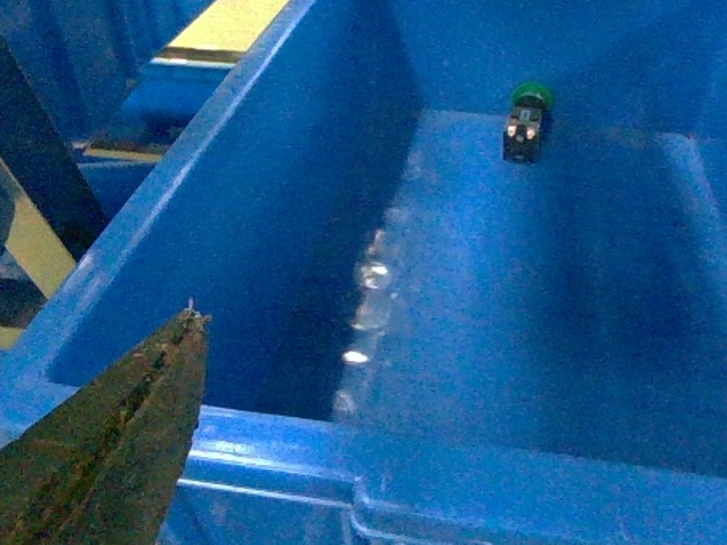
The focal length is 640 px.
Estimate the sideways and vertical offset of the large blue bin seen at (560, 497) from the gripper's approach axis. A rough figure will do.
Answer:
1 in to the right / 3 in down.
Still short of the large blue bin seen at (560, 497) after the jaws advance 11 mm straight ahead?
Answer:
Yep.
